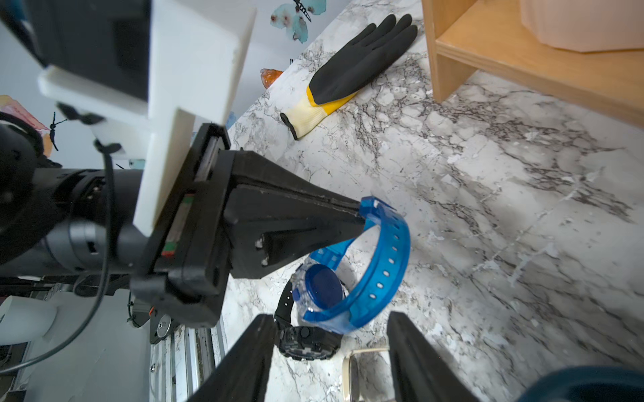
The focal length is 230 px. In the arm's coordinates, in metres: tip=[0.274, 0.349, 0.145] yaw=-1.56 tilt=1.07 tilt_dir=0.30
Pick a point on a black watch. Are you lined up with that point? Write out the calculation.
Black watch: pixel (300, 342)
Where the gripper would land, going straight down: (395, 337)
Offset right in the picture ≈ -0.070 m
Offset up in the picture ≈ -0.004 m
Picture right, in the arm's axes = (cos(yaw), sin(yaw)) = (cos(-1.56), sin(-1.56)) = (0.011, -1.000)
Picture up, in the arm's axes = (-sin(yaw), cos(yaw)) = (1.000, 0.011)
Move = offset right * picture right + offset up * picture up = -0.070 * (0.011, -1.000) + (-0.004) * (1.000, 0.011) = (-0.005, 0.070) m
Goal = tip + move = (0.274, 0.349) + (-0.005, 0.070) = (0.269, 0.419) m
Distance to move = sqrt((-0.005)^2 + 0.070^2) = 0.070 m
Lined up (within 0.02 m)? 0.070 >= 0.02, so no
